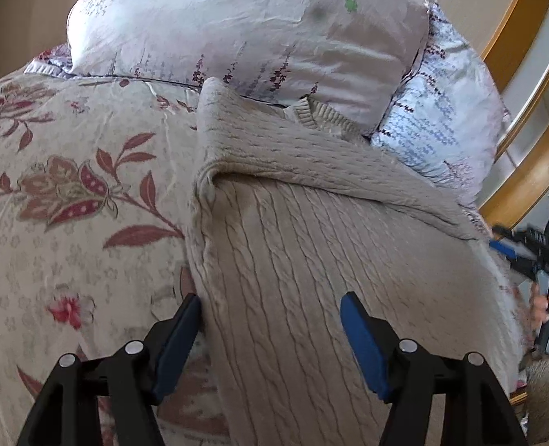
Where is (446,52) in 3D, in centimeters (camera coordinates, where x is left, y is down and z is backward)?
(-35.3, -35.8, -33.5)

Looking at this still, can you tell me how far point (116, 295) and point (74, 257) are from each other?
3.5cm

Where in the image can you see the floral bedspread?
(49,234)

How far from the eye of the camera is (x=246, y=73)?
274mm

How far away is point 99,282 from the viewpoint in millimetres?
103

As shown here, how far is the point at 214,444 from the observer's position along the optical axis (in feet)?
0.248

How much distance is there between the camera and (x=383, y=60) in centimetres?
31.1

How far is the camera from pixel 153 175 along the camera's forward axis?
0.166 meters

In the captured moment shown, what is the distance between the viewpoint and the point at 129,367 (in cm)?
5.9

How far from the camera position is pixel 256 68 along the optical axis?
0.886ft

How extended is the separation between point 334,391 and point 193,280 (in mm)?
98

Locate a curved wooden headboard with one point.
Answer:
[539, 152]

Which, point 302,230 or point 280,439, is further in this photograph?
point 302,230

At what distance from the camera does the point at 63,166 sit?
13.4 cm

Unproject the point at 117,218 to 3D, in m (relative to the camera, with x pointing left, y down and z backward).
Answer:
(0.095, -0.004, -0.131)

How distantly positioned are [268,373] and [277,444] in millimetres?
37

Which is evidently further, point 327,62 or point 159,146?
point 327,62

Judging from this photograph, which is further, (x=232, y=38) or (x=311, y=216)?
(x=232, y=38)

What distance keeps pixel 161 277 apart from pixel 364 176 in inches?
8.65

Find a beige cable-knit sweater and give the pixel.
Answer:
[315, 254]
